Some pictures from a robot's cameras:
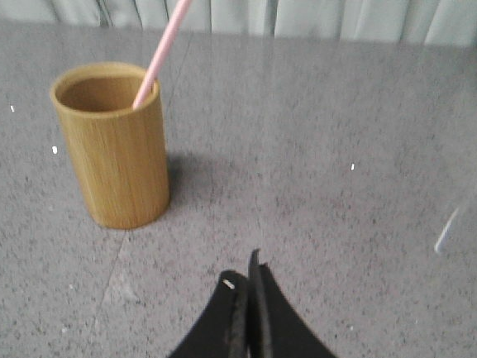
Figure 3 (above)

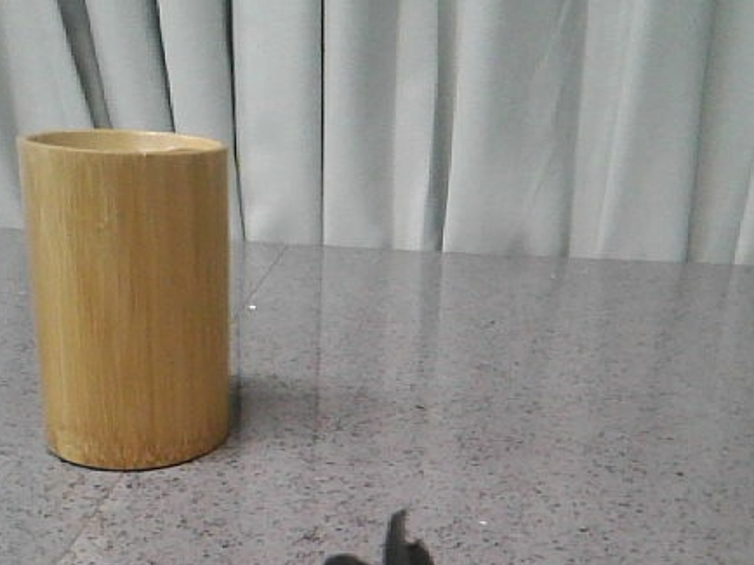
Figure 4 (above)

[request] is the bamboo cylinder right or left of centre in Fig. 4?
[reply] Left.
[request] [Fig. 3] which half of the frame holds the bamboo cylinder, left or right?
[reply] Left.
